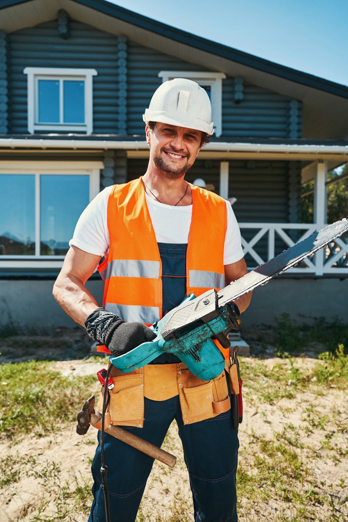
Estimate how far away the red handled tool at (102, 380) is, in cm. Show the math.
Edge pixels: (100, 370), (111, 389)
Physical size across the line of sight ≈ 9.3 cm
Size in the image = √((111 − 100)² + (389 − 370)²) = 22 px
Focal length ≈ 330 px
Depth = focal length × physical size ÷ size in the image = 330 × 9.3 ÷ 22 = 139.5 cm
